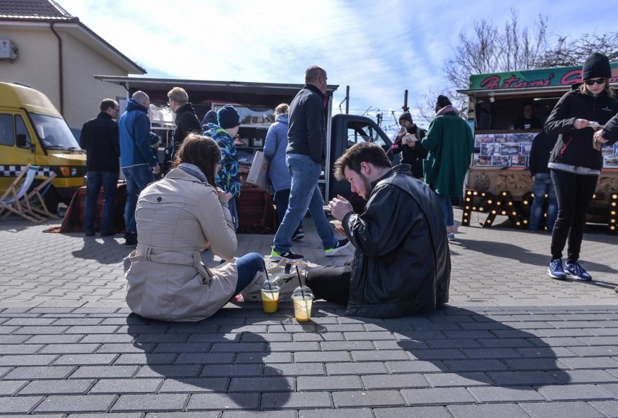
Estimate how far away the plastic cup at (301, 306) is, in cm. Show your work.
Opposite edges: (302, 286), (302, 322)
True size ≈ 24.4 cm
Size in pixels = 322 - 286 = 36 px
Focal length ≈ 450 px
Depth = focal length · true size / size in pixels = 450 · 24.4 / 36 = 305.0 cm
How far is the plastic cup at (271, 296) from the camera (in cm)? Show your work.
Opposite edges: (271, 281), (267, 313)
True size ≈ 23.3 cm
Size in pixels = √((271 - 267)² + (313 - 281)²) = 32 px
Depth = focal length · true size / size in pixels = 450 · 23.3 / 32 = 327.7 cm
